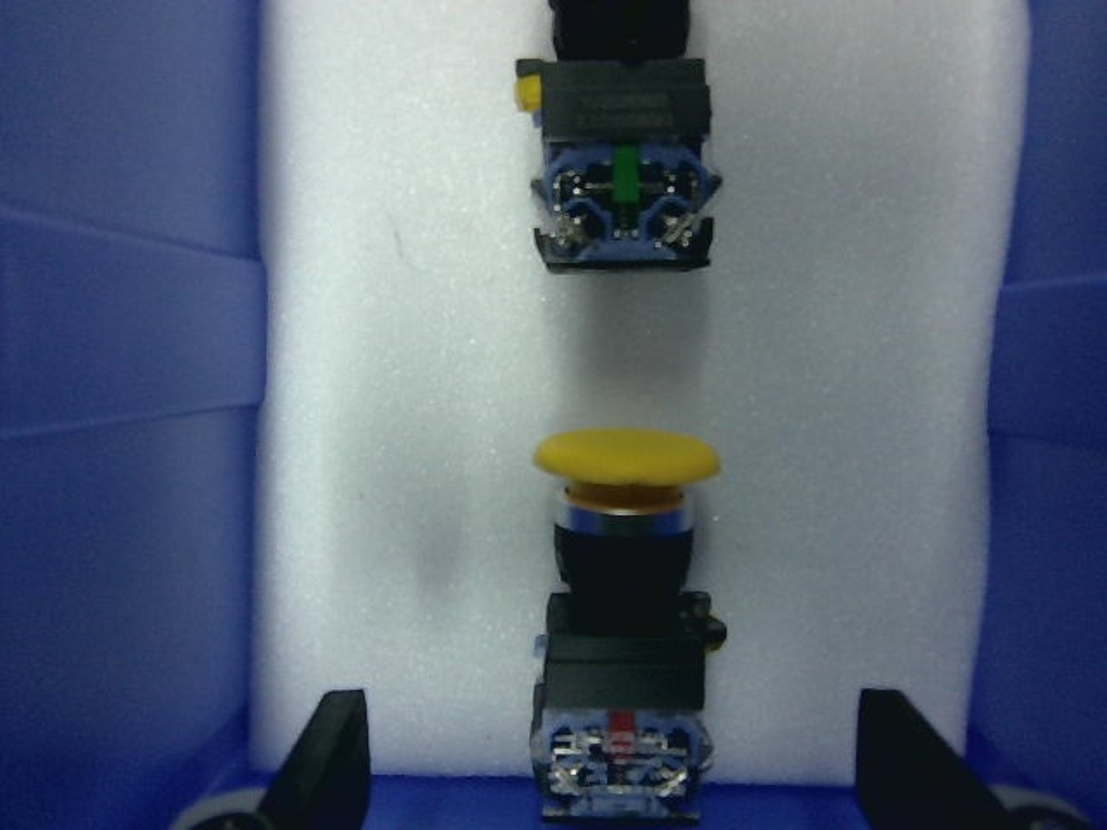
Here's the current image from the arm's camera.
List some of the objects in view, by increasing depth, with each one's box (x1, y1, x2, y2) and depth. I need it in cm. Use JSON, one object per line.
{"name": "blue plastic bin", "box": [0, 0, 1107, 830], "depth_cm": 13.7}
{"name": "yellow push button switch", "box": [534, 429, 720, 489], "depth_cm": 16.7}
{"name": "white foam sheet", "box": [253, 0, 1027, 783], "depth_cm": 18.5}

